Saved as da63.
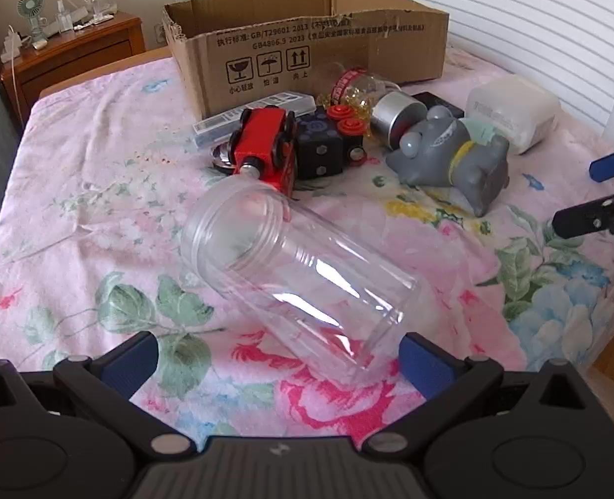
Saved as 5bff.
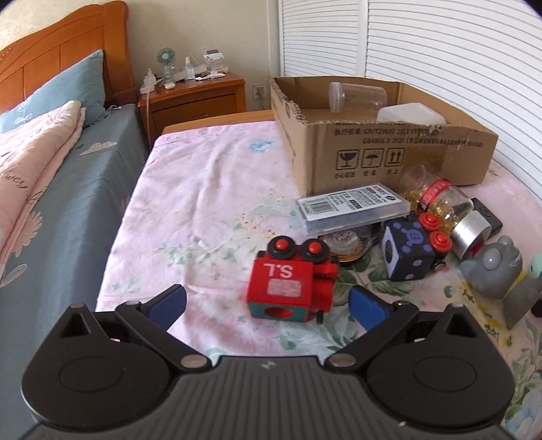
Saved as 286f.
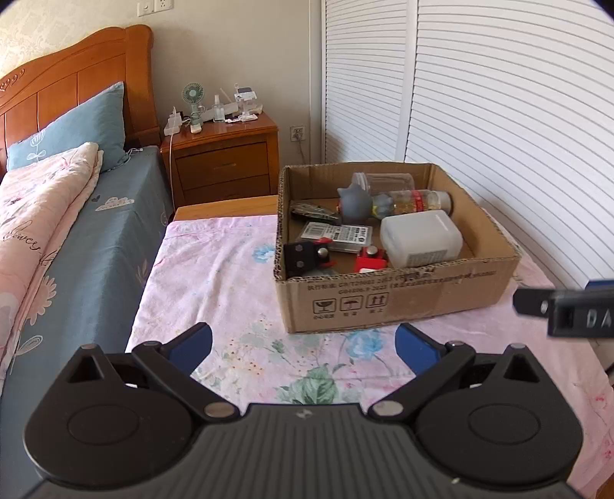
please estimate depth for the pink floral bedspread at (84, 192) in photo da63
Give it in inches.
About 8.9 inches.
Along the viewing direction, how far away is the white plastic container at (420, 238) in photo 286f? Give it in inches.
About 11.7 inches.
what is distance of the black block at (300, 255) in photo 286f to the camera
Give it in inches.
About 11.0 inches.
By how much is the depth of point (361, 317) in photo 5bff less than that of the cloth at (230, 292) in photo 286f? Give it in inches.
8.1 inches.
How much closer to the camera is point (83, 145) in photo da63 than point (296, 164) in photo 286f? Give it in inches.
52.4 inches.
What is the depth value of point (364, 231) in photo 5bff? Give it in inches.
About 7.3 inches.
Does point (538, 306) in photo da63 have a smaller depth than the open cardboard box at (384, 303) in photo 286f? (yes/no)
Yes.
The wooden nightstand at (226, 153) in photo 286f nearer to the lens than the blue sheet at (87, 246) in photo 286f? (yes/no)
No.
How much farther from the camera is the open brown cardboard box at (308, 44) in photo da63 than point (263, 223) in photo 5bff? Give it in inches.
1.9 inches.
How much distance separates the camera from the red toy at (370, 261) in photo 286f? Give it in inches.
About 10.3 inches.
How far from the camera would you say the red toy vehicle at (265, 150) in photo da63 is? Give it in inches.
About 6.9 inches.
